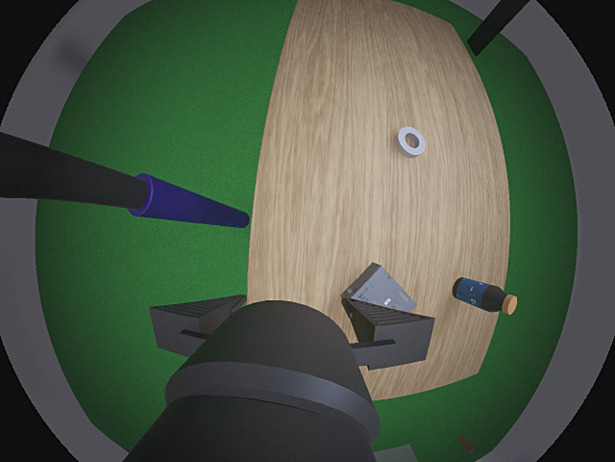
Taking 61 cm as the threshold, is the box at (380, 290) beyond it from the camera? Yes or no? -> No
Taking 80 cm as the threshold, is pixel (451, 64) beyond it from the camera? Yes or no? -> No
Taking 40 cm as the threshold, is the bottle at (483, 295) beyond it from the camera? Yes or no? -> No
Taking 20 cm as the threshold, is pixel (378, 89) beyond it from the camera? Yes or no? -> Yes
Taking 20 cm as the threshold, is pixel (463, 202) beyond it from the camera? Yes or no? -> Yes
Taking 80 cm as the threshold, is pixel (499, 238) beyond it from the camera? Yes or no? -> No
